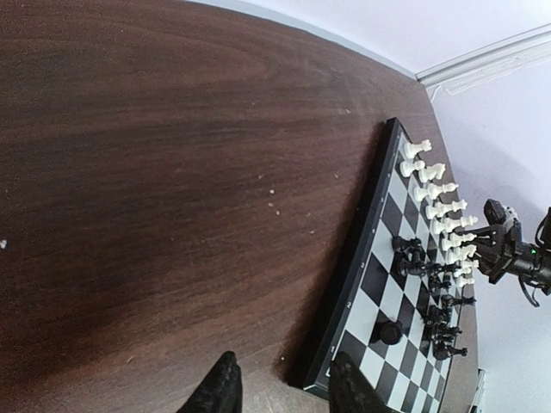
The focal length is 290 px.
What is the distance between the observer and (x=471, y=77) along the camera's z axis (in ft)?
1.51

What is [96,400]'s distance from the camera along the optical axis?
0.09 metres

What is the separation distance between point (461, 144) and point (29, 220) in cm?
66.0

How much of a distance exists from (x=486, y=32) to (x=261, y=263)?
1.707 ft

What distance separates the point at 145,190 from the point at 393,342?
0.20 m

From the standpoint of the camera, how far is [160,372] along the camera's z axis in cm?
11.0

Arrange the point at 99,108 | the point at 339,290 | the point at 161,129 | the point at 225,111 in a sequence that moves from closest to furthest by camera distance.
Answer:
the point at 99,108, the point at 161,129, the point at 225,111, the point at 339,290

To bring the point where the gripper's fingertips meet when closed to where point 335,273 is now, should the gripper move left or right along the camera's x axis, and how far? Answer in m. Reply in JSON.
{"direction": "right", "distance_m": 0.035}

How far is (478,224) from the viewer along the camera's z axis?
0.53 meters

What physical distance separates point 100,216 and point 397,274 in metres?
0.22

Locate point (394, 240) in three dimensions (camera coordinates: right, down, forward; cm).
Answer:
(9.4, 2.1, 23.1)

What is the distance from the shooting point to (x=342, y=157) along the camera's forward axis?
232mm

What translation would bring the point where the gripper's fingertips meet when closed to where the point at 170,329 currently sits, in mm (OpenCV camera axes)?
(-52, -1, 26)

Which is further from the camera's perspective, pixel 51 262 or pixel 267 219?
pixel 267 219

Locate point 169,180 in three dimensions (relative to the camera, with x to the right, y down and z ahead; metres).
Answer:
(-0.055, -0.017, 0.132)

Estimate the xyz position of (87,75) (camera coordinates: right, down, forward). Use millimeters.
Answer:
(-95, -68, 107)

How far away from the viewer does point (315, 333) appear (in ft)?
0.57

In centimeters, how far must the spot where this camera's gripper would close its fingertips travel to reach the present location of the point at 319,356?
7.4

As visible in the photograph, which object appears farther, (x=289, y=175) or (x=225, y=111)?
(x=289, y=175)

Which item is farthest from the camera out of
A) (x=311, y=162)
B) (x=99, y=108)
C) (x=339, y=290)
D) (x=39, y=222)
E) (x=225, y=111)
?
(x=311, y=162)

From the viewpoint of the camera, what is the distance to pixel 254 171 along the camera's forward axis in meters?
0.17

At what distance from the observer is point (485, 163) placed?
490 millimetres

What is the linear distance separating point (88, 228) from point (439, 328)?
316 mm

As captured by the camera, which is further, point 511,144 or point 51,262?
point 511,144

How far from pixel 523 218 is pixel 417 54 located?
388 millimetres

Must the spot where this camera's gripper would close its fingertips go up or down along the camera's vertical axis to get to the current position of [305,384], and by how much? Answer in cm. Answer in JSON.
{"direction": "down", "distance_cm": 4.4}

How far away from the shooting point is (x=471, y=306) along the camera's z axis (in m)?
0.47
